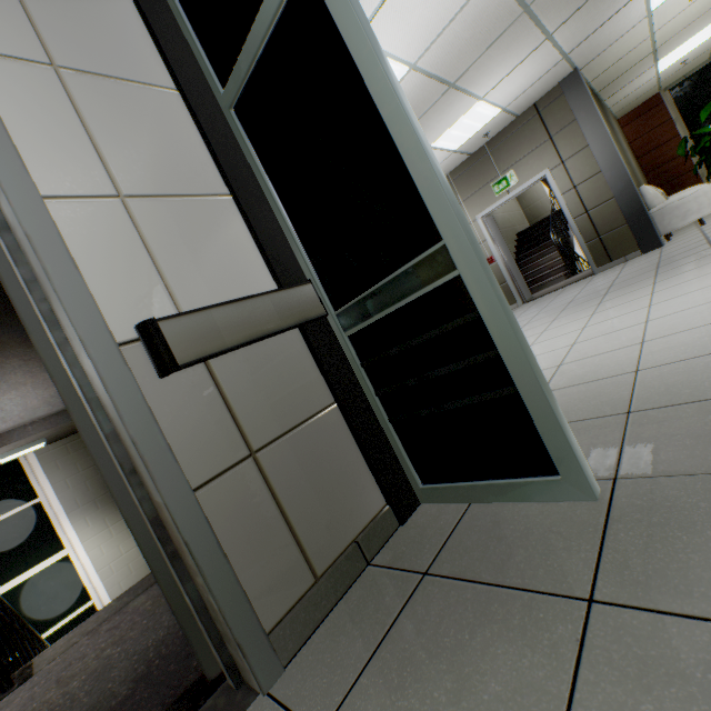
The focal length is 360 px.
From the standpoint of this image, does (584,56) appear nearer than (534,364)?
No

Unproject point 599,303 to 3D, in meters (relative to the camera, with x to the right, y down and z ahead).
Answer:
(2.73, -0.58, 3.98)

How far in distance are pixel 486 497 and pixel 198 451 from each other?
3.53 ft

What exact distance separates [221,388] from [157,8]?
1.71 m

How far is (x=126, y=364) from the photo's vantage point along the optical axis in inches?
41.7

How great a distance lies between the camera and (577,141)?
6215 millimetres

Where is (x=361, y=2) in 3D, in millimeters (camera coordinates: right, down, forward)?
(50, -2895, 2918)

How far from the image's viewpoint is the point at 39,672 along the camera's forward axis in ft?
6.15

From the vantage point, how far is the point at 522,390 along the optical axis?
1.16 metres

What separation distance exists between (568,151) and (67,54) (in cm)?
745

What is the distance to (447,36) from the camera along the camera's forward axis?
12.3 feet

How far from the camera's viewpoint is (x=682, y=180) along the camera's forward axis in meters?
9.86

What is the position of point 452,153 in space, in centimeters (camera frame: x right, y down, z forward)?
(187, -388, 684)

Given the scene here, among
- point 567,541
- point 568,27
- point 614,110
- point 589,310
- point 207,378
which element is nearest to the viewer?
point 567,541

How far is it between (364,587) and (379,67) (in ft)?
5.69

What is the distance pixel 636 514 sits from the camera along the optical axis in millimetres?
1004

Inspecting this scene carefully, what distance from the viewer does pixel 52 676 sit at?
5.79ft

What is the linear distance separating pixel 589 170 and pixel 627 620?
755 cm

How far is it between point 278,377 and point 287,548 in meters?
0.61

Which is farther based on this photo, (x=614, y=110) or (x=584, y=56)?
(x=614, y=110)

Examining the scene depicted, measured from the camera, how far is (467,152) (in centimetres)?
718

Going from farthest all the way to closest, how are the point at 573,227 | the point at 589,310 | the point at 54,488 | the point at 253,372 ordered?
1. the point at 573,227
2. the point at 54,488
3. the point at 589,310
4. the point at 253,372

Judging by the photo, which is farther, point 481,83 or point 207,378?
point 481,83
